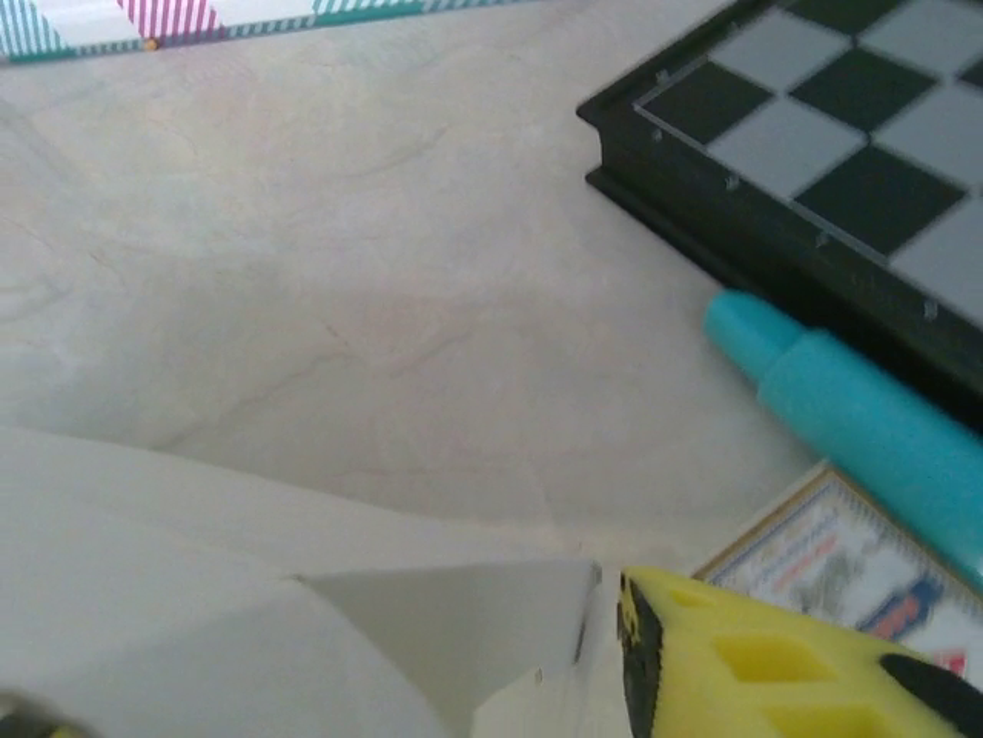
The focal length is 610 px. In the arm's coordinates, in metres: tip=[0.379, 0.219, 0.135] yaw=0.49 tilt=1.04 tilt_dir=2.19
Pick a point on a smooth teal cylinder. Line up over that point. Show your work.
Smooth teal cylinder: pixel (916, 460)
Going straight down, the gripper lands at: (576, 678)
Error right in the image ≈ 0.106 m
Error up in the image ≈ 0.050 m
Image right, in the arm's axes = (cos(yaw), sin(yaw)) = (cos(0.49), sin(0.49)) = (0.882, 0.471)
Image up, in the arm's axes = (-sin(yaw), cos(yaw)) = (-0.471, 0.882)
Move = error right × image right + error up × image up = 0.106 × (0.882, 0.471) + 0.050 × (-0.471, 0.882) = (0.070, 0.094) m
Target = tip + move = (0.379, 0.219) + (0.070, 0.094) = (0.449, 0.313) m
Distance to move = √(0.070² + 0.094²) = 0.117 m
Lined up already (within 0.02 m)? 0.117 ≥ 0.02, so no
